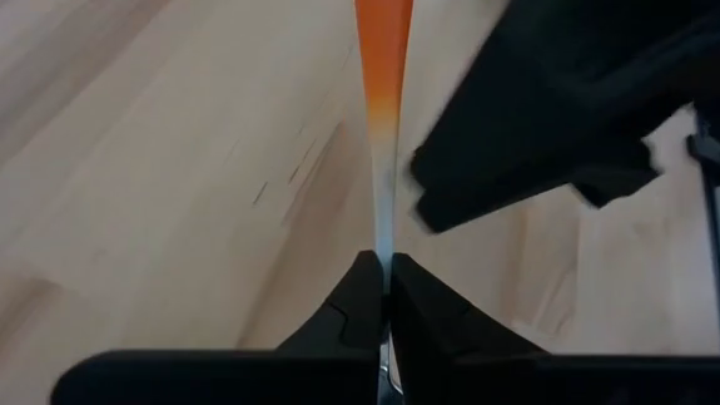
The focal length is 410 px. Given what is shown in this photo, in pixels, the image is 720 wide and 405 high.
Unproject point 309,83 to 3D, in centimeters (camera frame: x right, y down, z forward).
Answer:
(-2.9, -6.8, 23.1)

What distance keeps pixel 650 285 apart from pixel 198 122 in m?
0.32

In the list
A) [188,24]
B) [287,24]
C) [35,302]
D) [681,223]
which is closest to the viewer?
[35,302]

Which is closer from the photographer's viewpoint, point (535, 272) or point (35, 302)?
point (35, 302)

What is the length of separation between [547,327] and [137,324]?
217 mm

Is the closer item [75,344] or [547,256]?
[75,344]

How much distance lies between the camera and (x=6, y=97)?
16.2cm

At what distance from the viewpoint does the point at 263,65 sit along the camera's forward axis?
0.22 meters

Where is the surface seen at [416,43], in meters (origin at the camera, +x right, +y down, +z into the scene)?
(0.039, -0.111, 0.283)

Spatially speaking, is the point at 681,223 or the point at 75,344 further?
the point at 681,223

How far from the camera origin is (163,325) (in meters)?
0.16

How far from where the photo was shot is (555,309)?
248 mm

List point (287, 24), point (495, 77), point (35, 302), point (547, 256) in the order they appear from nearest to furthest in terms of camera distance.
1. point (495, 77)
2. point (35, 302)
3. point (287, 24)
4. point (547, 256)

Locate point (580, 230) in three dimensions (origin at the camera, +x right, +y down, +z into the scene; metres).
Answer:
(0.155, 0.019, 0.285)

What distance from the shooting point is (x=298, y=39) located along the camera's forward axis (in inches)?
9.42

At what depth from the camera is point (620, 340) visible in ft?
0.86

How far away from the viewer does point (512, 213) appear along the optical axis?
10.31 inches

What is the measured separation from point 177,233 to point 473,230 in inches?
6.41

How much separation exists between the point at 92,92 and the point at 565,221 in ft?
0.95

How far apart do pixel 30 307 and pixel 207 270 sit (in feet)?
0.20

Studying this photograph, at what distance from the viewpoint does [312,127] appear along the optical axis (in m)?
0.22

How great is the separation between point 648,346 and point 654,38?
26.5 cm

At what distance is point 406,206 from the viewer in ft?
0.75
